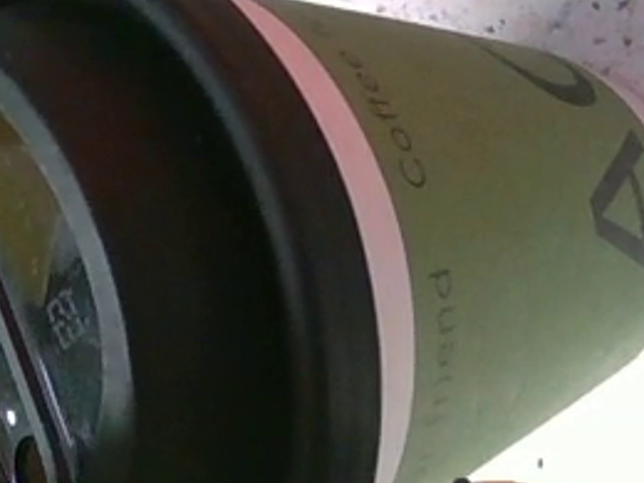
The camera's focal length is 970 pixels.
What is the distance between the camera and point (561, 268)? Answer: Approximately 131 mm
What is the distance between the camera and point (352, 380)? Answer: Approximately 88 mm
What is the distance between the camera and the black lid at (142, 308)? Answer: Approximately 81 mm
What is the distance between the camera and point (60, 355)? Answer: Approximately 92 mm
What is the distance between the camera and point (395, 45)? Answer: Approximately 126 mm
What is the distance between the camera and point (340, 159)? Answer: Approximately 95 mm
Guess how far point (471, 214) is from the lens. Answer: Approximately 113 mm
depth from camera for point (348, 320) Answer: Approximately 88 mm
